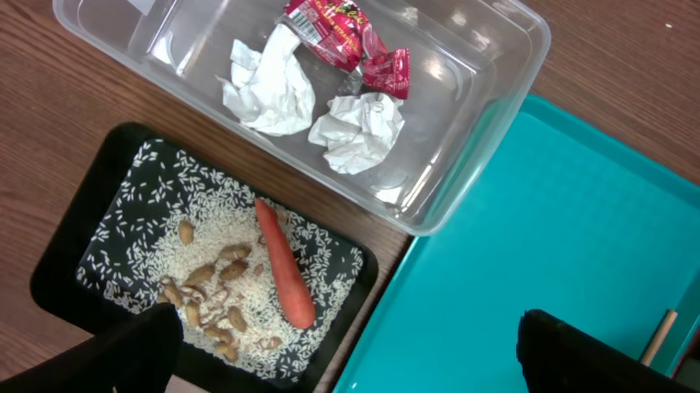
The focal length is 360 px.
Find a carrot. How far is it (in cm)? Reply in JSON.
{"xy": [295, 296], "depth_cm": 32.8}
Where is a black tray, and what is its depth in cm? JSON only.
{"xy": [63, 298], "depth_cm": 34.3}
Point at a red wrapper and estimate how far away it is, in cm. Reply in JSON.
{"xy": [329, 22], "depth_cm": 31.7}
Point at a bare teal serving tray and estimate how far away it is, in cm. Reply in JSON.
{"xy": [567, 239], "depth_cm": 36.8}
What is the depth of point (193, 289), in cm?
34.7
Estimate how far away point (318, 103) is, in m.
0.34
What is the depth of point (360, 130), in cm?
31.5
